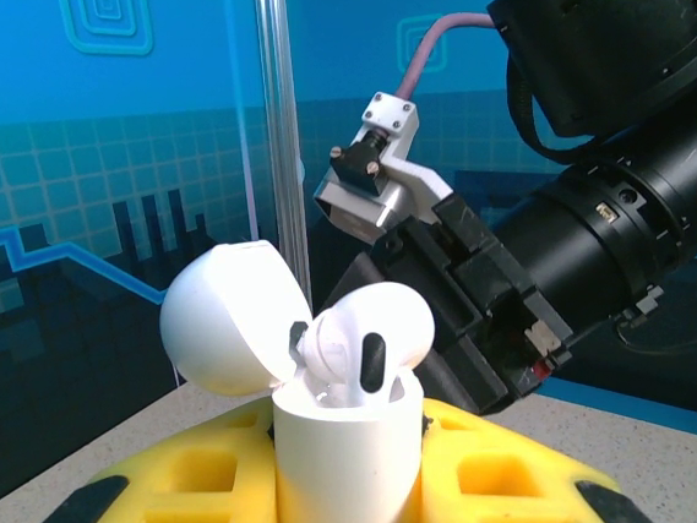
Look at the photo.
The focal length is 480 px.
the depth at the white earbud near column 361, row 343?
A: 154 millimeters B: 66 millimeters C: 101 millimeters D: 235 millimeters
B

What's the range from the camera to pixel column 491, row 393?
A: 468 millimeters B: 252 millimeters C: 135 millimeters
C

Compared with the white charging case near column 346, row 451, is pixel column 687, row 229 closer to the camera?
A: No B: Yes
A

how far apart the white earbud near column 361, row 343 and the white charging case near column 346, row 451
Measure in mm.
14 millimeters

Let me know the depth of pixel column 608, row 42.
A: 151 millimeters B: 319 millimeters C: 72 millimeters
A

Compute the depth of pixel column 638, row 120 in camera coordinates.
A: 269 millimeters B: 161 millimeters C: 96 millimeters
B

